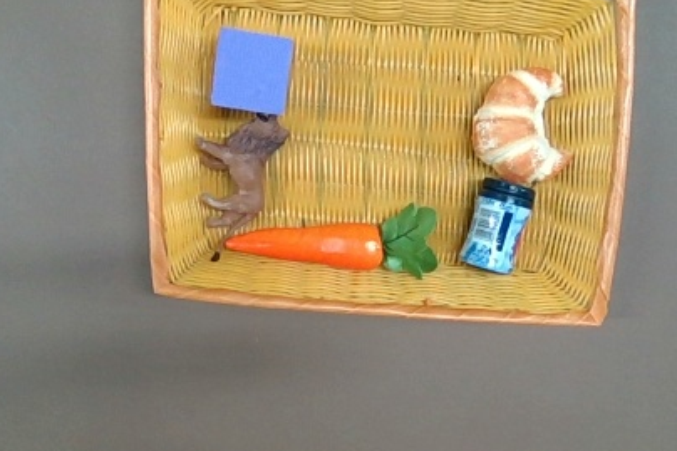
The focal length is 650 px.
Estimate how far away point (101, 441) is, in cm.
62.4
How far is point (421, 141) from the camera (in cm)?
59.0
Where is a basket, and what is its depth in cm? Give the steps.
Pixel: (404, 42)
Edge pixels: (149, 121), (627, 152)
Size in the image = sqrt((627 - 149)^2 + (152 - 121)^2) = 479 px
Actual size ≈ 39.2 cm
Distance = focal length * actual size / size in the image = 650 * 39.2 / 479 = 53.2 cm
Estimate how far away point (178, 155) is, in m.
0.553
